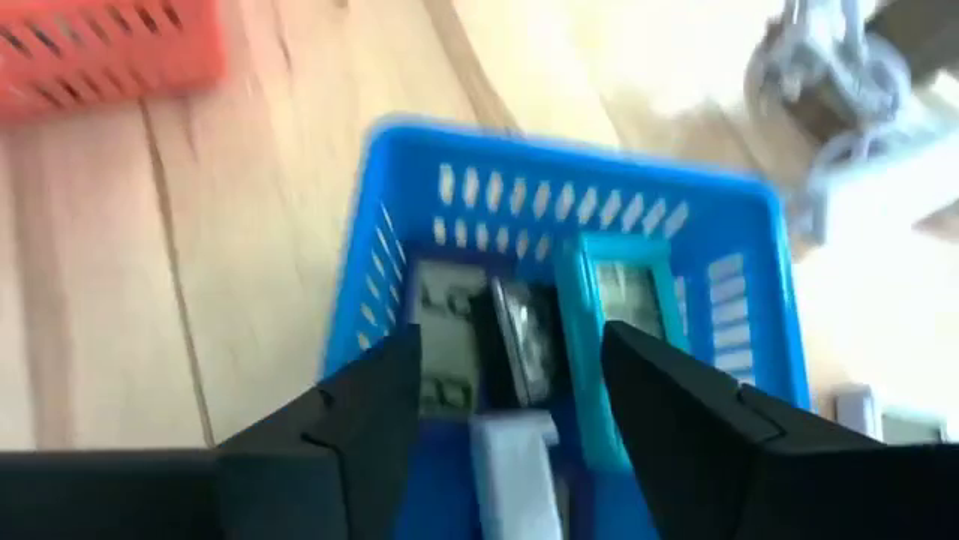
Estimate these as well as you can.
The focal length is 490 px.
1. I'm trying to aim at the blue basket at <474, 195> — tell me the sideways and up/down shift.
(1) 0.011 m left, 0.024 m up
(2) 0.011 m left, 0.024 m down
1
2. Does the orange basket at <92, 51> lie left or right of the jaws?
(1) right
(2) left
2
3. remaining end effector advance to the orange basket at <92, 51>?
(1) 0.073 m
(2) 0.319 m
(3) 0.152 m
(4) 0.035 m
1
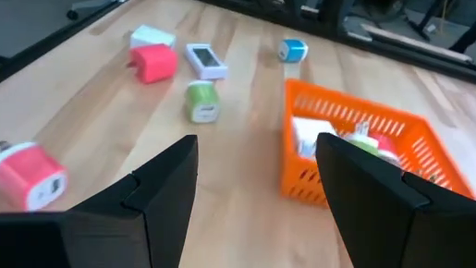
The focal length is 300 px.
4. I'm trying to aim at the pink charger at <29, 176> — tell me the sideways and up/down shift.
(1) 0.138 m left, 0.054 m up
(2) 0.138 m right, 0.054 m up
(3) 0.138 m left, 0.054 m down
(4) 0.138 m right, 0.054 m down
3
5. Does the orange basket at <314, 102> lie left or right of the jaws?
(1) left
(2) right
2
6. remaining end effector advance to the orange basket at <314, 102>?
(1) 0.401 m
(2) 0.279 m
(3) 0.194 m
3
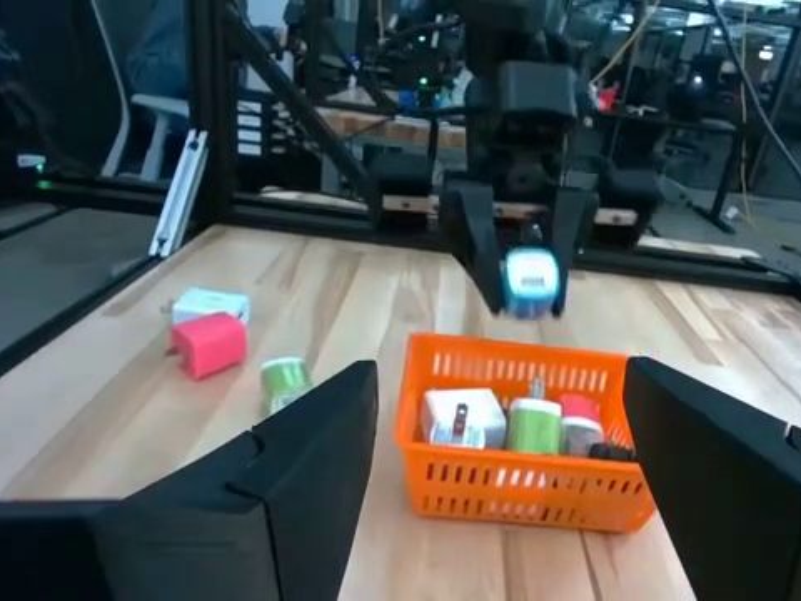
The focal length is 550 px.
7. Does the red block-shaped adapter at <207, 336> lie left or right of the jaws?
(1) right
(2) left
2
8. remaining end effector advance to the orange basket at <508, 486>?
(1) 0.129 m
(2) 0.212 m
1
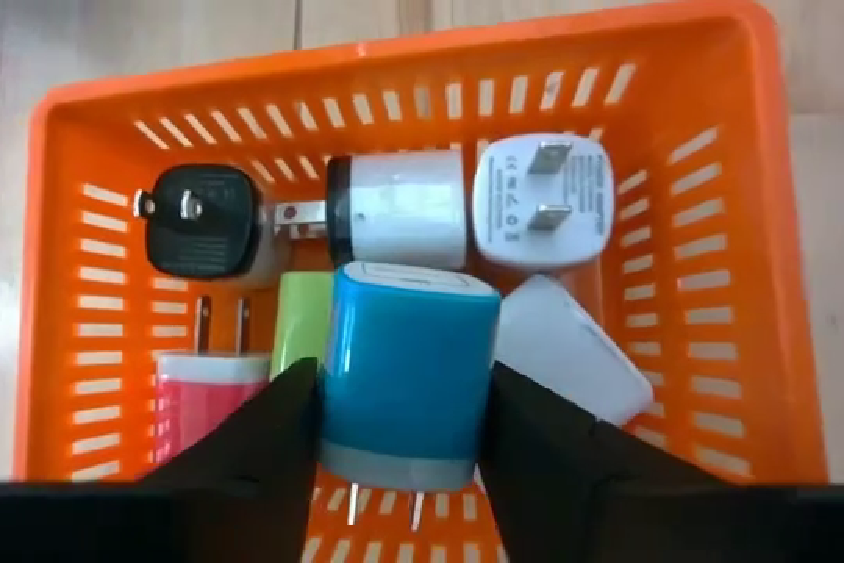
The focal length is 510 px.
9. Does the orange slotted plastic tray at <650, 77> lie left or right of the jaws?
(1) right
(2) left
1
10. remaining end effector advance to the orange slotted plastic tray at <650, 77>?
0.012 m.
